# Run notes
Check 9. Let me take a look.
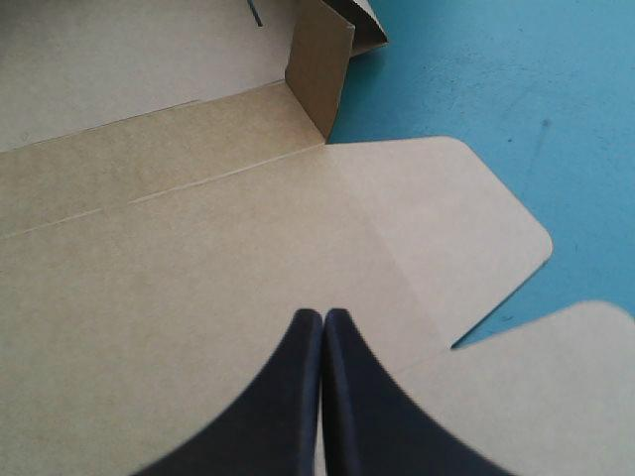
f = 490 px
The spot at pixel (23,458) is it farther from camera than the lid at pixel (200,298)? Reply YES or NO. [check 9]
NO
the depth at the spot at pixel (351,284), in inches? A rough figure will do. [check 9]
Its depth is about 12 inches.
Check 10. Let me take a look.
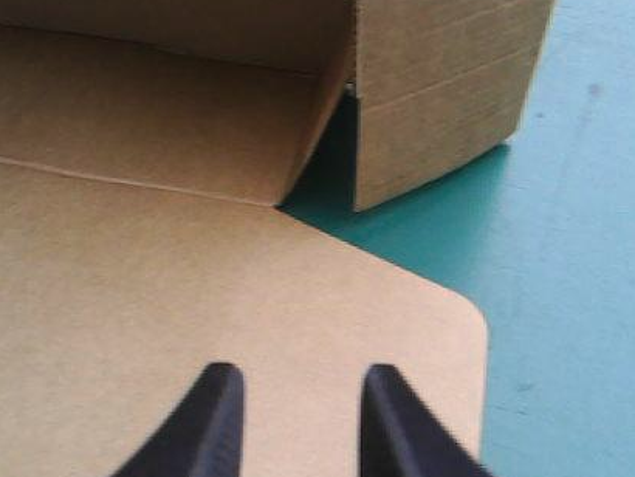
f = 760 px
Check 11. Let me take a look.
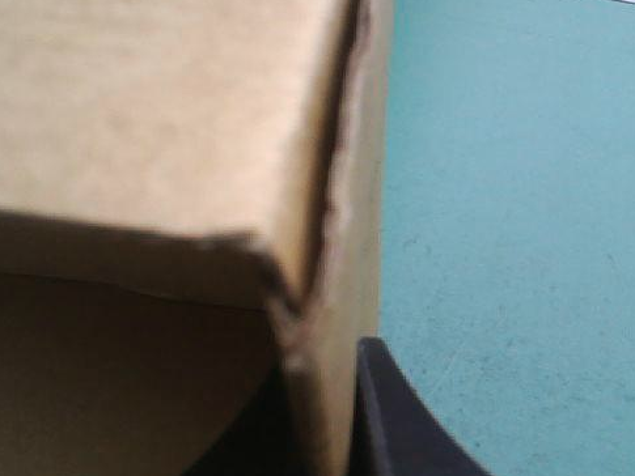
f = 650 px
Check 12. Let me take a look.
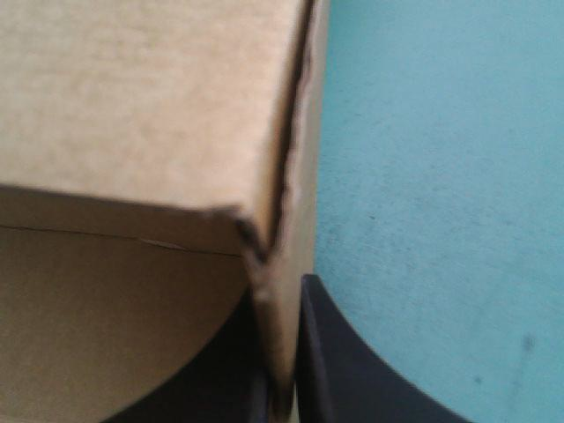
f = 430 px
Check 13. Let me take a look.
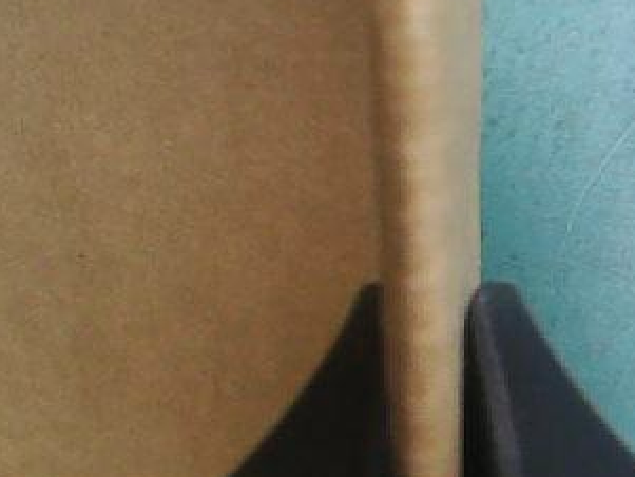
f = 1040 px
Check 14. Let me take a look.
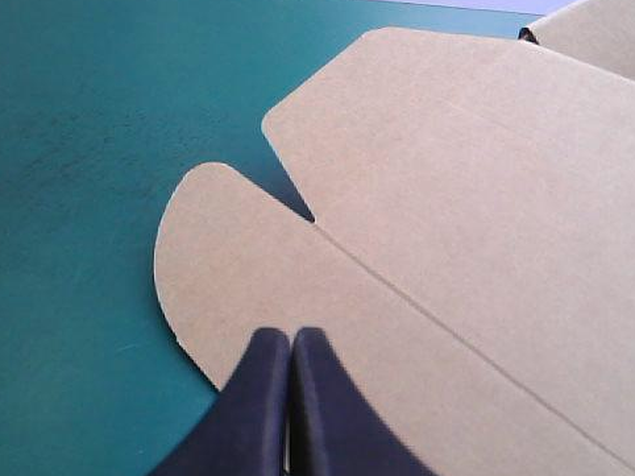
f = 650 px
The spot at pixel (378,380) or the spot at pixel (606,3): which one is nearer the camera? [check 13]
The spot at pixel (378,380) is closer.
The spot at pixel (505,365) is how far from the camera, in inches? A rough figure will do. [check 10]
Maybe 12 inches.
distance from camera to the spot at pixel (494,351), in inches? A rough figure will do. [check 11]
It's about 11 inches away.
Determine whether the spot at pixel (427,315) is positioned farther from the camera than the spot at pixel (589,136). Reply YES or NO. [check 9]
NO
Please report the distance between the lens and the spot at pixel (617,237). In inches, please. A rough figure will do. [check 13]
14 inches, roughly.
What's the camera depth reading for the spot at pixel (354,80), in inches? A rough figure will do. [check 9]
The spot at pixel (354,80) sits about 17 inches away.
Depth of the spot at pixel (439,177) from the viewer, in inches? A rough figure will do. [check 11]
13 inches.
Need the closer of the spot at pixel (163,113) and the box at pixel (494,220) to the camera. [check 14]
The box at pixel (494,220), I think.
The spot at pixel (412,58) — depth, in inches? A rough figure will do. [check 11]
Around 16 inches.
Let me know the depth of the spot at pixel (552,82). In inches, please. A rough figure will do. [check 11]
Its depth is about 15 inches.
